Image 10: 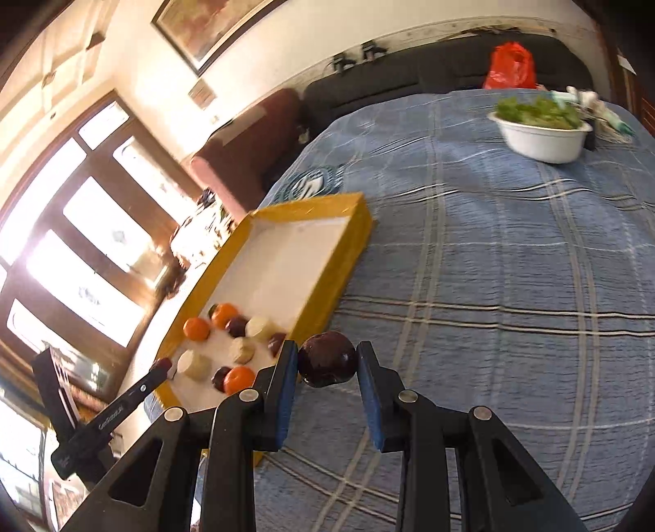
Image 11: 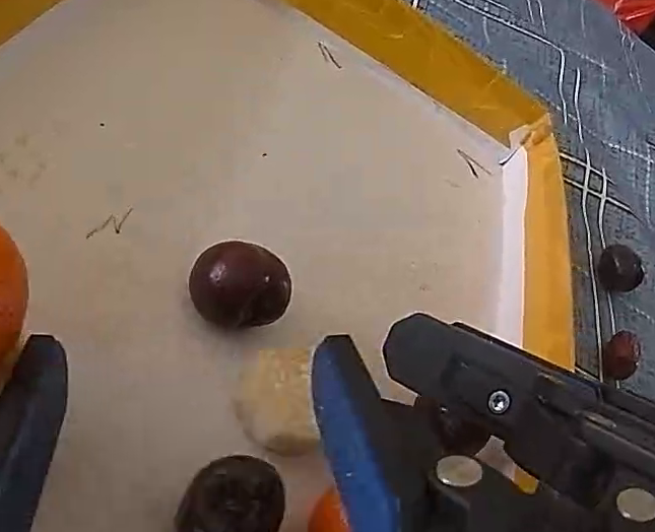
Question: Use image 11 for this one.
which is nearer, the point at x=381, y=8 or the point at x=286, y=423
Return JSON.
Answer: {"value": "point at x=286, y=423"}

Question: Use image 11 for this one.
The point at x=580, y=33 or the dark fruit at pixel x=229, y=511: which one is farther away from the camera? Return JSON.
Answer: {"value": "point at x=580, y=33"}

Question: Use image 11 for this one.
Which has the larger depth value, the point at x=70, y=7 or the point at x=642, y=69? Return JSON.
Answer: {"value": "point at x=642, y=69"}

